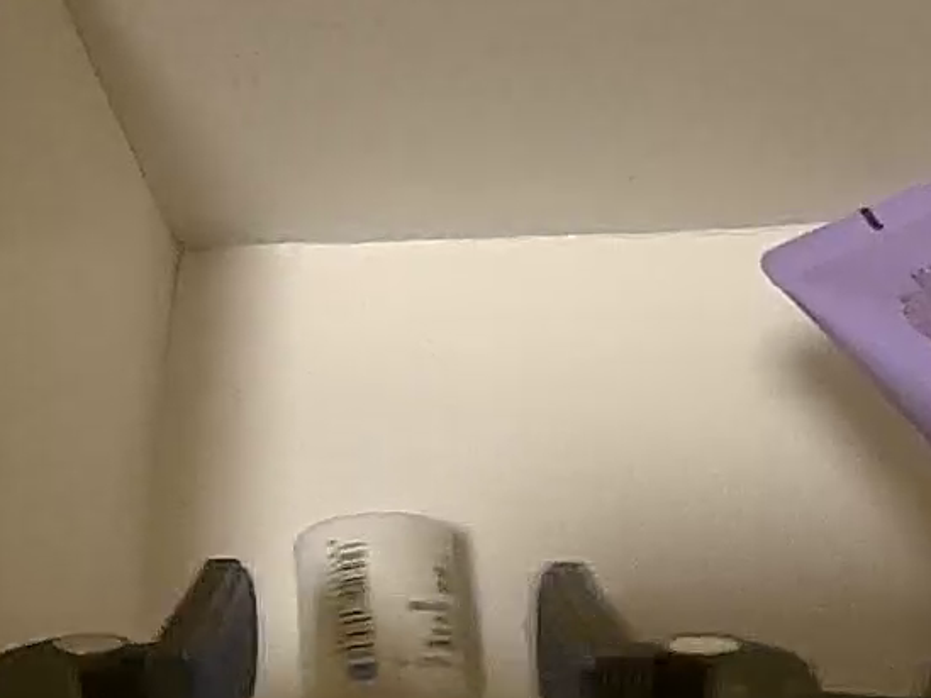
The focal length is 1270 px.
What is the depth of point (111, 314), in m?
0.219
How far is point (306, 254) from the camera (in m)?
0.265
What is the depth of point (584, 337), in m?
0.250
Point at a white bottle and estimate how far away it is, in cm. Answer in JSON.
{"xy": [390, 631], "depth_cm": 20.0}
